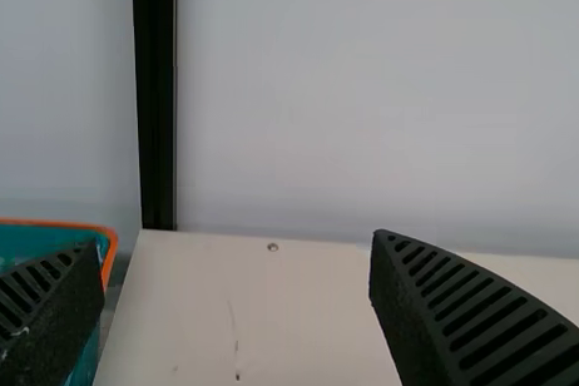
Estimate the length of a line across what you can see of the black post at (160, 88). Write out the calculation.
Actual size ≈ 4.3 cm
Edges: (137, 88), (174, 88)
Apparent size = 174 − 137 = 37 px
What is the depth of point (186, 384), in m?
0.47
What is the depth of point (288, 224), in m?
0.73
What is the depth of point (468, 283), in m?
0.10
